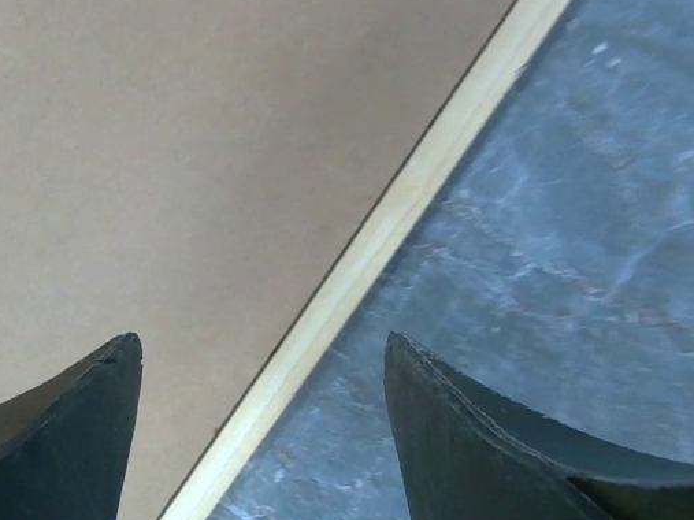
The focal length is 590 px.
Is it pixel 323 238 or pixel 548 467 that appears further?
pixel 323 238

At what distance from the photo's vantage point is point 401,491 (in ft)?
0.80

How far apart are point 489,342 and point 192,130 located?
144mm

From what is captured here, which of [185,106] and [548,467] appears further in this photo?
[185,106]

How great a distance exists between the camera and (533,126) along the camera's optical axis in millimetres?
239

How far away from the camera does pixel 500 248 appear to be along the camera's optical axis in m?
0.24

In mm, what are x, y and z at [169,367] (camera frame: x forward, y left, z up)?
(234, 73, -44)

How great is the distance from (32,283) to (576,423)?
0.23m

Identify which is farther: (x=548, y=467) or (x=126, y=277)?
(x=126, y=277)

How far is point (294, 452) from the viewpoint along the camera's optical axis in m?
0.24

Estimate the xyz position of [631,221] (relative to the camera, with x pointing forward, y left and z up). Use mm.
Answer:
(241, -107, 15)

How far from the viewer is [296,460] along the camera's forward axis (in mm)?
243

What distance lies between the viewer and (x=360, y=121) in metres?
0.23

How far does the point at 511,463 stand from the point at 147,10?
0.22 metres

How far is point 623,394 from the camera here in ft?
0.80

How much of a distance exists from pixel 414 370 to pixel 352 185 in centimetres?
12.5

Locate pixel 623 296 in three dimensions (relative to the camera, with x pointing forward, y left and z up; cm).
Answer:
(24.3, -10.5, -1.4)

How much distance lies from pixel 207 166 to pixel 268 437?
0.374 ft

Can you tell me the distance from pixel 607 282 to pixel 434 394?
0.16 meters

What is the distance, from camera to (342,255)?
235 mm

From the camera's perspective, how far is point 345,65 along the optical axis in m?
0.23
